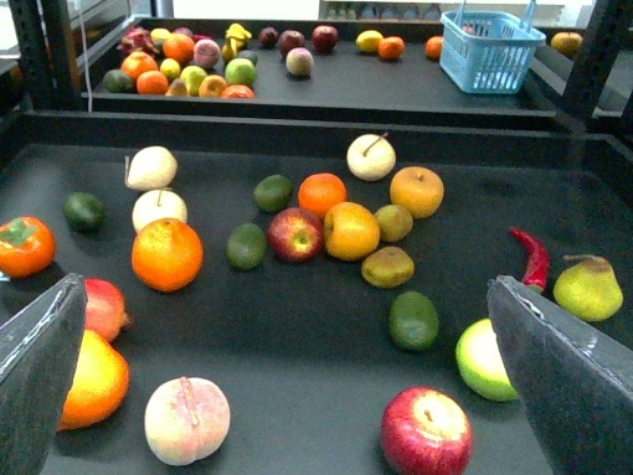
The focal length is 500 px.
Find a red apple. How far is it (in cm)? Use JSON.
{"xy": [426, 432], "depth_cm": 46.4}
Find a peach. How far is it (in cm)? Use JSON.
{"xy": [186, 416], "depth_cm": 48.1}
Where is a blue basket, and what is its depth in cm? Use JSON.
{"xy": [489, 47], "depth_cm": 150.8}
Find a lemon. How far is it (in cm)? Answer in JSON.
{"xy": [369, 40], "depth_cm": 196.5}
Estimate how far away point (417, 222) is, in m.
0.88
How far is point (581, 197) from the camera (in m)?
0.96
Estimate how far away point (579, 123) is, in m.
1.10
